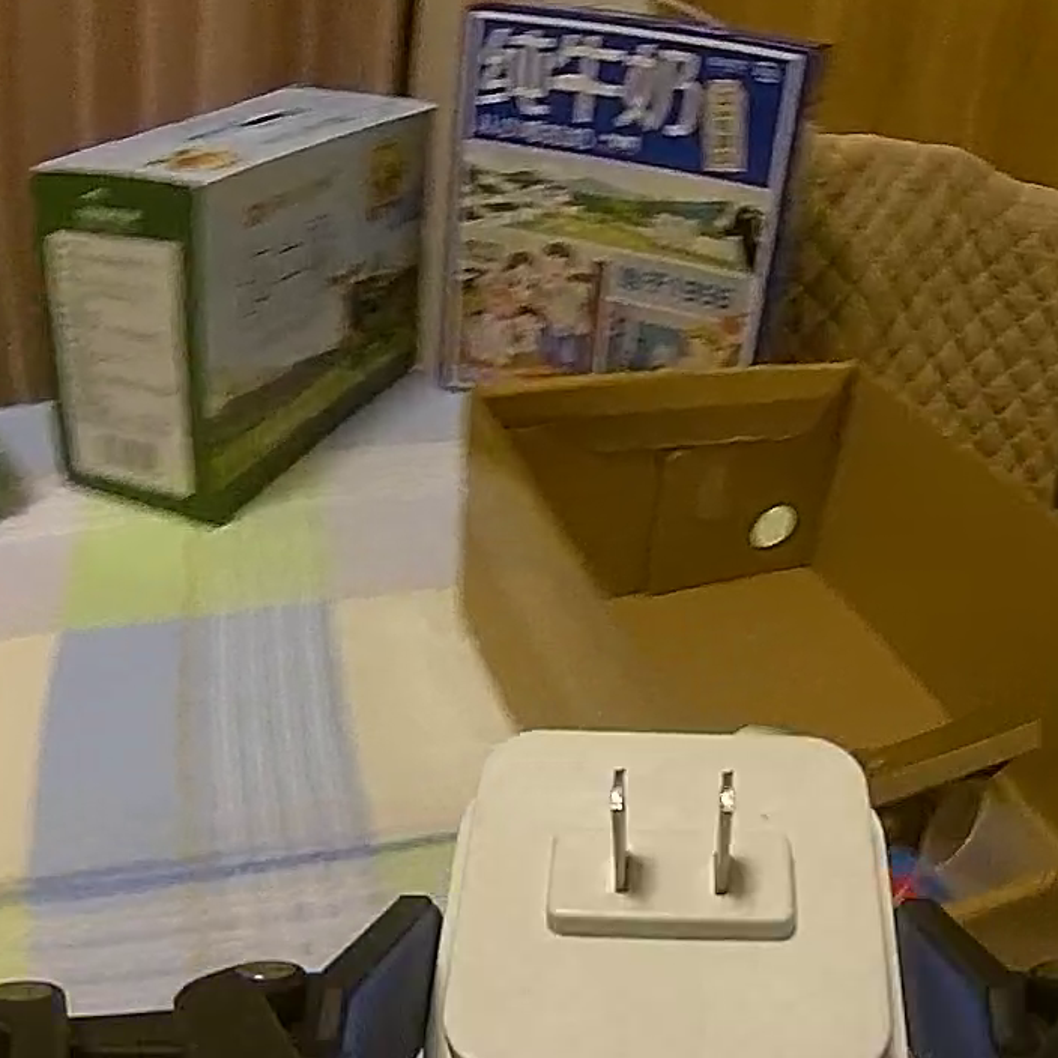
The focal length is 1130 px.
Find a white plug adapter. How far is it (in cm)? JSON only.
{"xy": [671, 962], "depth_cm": 12.8}
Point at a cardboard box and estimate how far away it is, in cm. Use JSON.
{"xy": [229, 263], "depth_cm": 53.7}
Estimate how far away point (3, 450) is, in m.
0.65
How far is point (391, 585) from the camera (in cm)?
58.6
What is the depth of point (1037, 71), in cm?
85.4
